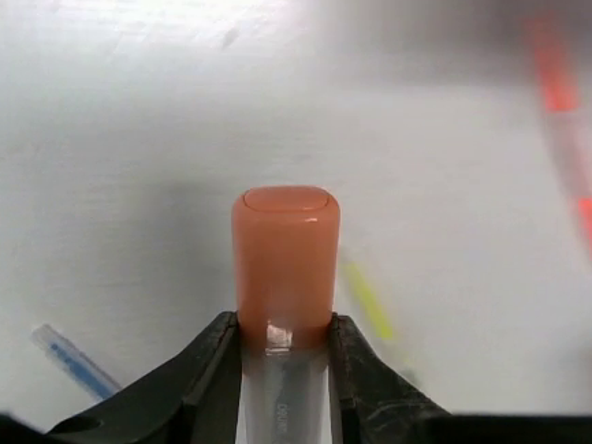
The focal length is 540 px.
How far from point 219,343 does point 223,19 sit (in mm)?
137

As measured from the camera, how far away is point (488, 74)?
23.6cm

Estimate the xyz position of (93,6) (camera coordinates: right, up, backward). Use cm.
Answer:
(-7.1, 7.6, -19.6)

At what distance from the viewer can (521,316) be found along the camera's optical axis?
281mm

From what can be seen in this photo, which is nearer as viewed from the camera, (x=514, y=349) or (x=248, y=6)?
(x=248, y=6)

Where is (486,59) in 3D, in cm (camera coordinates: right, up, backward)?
(8.2, 6.9, -23.4)

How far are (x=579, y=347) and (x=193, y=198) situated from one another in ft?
0.758

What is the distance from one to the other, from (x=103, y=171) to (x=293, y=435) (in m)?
0.127

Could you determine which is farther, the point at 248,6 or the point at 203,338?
the point at 248,6

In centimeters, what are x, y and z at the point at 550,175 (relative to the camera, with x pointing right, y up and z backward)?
(12.3, 2.2, -25.8)

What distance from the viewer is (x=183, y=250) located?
0.754 feet

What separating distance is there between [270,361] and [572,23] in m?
0.204

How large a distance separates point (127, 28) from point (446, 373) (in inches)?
8.76

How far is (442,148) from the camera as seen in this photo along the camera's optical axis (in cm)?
24.2

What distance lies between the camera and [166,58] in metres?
0.207

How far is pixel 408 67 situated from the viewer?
0.227 m

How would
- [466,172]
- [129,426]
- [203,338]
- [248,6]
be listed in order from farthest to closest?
[466,172]
[248,6]
[203,338]
[129,426]

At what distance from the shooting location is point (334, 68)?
0.725 ft

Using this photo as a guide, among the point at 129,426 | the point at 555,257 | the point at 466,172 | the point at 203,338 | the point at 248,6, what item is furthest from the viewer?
the point at 555,257

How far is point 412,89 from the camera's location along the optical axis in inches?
9.09

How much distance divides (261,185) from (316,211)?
0.116m

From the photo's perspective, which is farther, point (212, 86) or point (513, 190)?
point (513, 190)

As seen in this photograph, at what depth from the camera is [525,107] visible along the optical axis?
0.802 feet
